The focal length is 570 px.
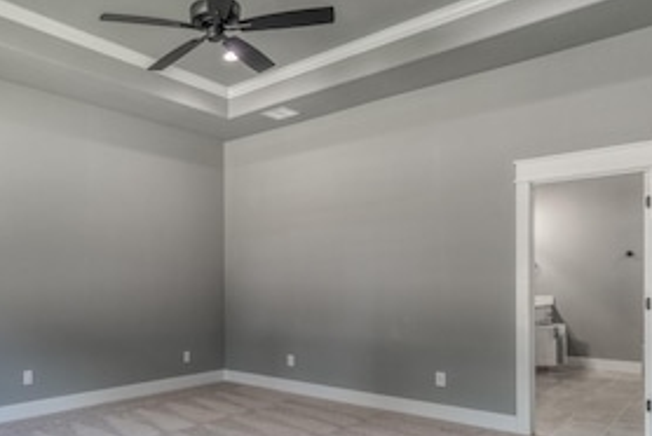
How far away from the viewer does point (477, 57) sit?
15.7 feet

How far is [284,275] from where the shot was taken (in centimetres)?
610

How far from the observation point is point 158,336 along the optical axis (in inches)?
220

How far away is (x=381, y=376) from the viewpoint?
5398 mm

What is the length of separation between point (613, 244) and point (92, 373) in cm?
656

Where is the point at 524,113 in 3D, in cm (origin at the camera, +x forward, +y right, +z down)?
(500, 139, -76)

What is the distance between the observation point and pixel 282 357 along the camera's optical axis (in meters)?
6.03

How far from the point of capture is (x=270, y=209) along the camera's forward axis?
20.5 ft

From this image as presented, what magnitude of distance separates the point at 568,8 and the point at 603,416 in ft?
11.1

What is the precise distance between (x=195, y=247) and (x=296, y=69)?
2180 mm

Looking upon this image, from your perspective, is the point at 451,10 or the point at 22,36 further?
the point at 451,10

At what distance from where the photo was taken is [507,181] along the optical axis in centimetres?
503

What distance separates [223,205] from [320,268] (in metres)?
1.48

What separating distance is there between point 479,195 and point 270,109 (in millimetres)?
1993

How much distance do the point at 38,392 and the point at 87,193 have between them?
6.09 ft

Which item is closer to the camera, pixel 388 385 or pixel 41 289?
pixel 41 289

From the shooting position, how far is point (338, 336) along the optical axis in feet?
18.6

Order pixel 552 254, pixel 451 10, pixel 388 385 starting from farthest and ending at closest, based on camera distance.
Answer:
1. pixel 552 254
2. pixel 388 385
3. pixel 451 10

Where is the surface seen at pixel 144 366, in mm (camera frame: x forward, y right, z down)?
(5375, -1840, 1501)

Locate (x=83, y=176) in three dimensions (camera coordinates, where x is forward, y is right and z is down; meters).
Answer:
(4.94, -2.25, -0.39)

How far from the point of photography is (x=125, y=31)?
13.8 ft

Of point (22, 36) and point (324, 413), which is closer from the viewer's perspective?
point (22, 36)

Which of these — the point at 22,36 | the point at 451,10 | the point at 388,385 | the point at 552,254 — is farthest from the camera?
the point at 552,254
